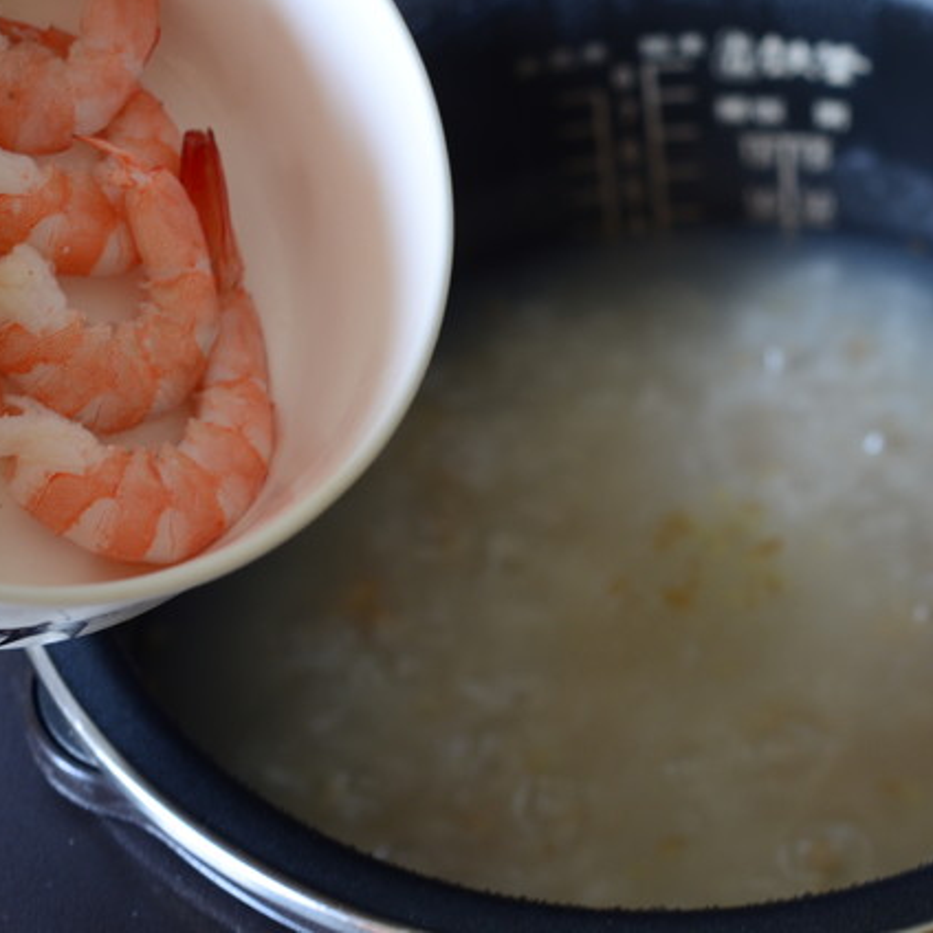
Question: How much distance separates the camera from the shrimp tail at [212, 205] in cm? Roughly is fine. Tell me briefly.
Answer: 33 cm, roughly.

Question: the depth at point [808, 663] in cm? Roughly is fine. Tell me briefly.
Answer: Roughly 40 cm.

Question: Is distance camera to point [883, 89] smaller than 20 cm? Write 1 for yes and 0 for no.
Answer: 0

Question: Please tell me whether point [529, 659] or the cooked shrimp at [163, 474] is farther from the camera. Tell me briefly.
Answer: That would be point [529, 659].

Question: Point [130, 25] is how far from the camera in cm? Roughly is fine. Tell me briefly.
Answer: Roughly 32 cm.

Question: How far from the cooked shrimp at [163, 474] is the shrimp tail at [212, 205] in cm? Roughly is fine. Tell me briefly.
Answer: 4 cm or so.

